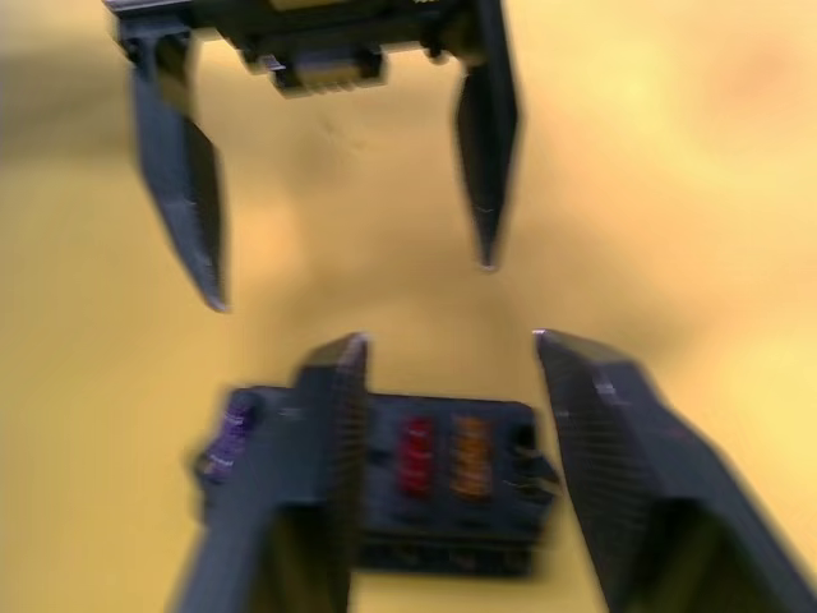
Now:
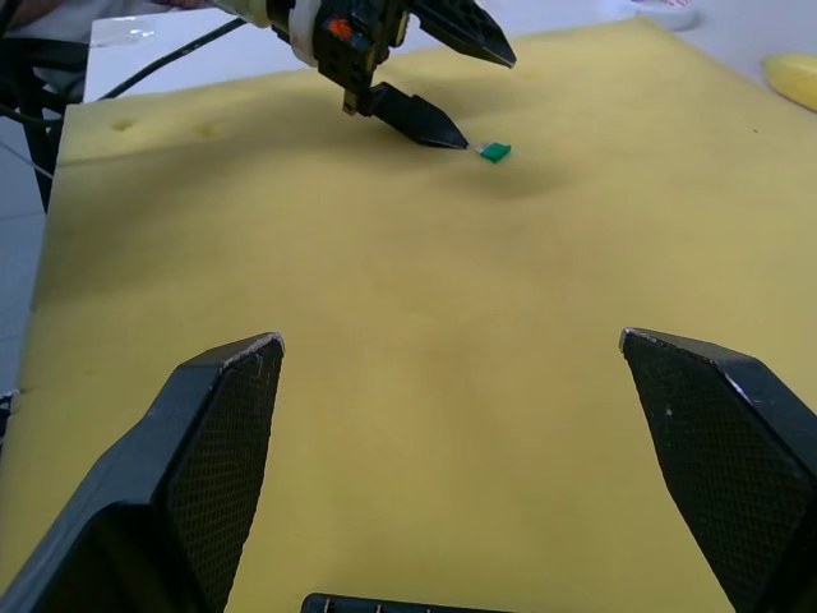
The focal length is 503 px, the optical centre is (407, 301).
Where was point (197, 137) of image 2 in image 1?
out of view
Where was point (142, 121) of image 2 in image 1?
out of view
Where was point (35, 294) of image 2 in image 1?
out of view
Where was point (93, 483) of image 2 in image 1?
on the gripper
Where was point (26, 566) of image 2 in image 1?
on the gripper
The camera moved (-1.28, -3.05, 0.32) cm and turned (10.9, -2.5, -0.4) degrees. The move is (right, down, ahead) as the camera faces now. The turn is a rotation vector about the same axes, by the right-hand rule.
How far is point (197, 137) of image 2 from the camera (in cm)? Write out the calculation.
Same point in image 1: out of view, so can't triangulate
Depth ≈ 35.3 cm
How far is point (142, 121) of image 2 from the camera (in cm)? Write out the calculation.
Same point in image 1: out of view, so can't triangulate
Depth ≈ 36.8 cm
